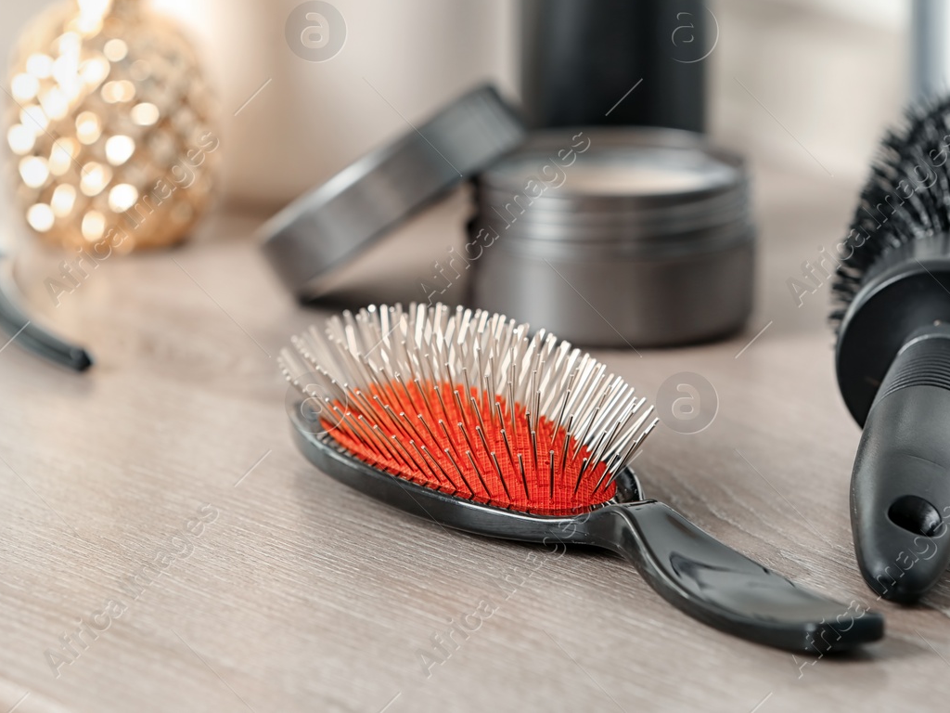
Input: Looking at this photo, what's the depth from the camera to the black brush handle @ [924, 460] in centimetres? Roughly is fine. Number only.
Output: 43
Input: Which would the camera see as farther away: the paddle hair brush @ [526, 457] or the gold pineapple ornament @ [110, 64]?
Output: gold pineapple ornament
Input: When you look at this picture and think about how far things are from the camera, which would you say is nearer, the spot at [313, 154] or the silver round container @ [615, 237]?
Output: silver round container @ [615, 237]
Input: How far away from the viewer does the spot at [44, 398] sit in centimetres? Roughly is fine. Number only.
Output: 54
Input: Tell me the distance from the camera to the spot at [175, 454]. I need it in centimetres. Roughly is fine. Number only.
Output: 51
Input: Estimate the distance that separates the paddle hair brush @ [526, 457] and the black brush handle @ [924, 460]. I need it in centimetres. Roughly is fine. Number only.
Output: 9
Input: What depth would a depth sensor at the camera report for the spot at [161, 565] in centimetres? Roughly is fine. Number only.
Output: 45
